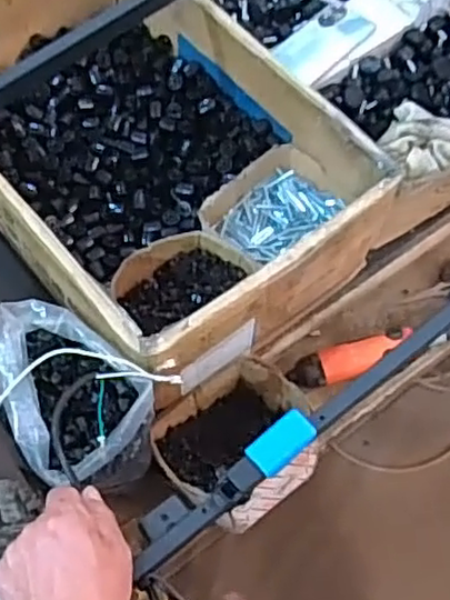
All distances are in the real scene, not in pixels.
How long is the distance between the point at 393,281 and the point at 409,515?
72.8 cm

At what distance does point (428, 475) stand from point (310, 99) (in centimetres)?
95.5

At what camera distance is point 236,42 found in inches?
35.00

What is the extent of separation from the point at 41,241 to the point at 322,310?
1.193ft

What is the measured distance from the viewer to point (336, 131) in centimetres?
82.8

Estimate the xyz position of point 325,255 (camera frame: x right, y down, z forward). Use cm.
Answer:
(10.2, -4.5, 79.0)

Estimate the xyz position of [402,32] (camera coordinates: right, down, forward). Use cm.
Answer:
(23.1, -35.1, 103.2)

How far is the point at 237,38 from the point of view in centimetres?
87.0

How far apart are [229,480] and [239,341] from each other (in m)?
0.25

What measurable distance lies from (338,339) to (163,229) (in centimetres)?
25.6

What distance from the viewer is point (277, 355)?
91.2cm

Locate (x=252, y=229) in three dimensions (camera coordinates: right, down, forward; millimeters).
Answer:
(31, -83, 905)

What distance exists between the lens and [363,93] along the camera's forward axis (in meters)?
1.00

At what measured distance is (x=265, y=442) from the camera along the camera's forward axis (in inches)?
22.48

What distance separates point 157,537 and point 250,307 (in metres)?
0.26

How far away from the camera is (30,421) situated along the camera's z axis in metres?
0.67

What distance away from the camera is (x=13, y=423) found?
0.66 meters

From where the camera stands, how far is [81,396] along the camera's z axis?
713 mm
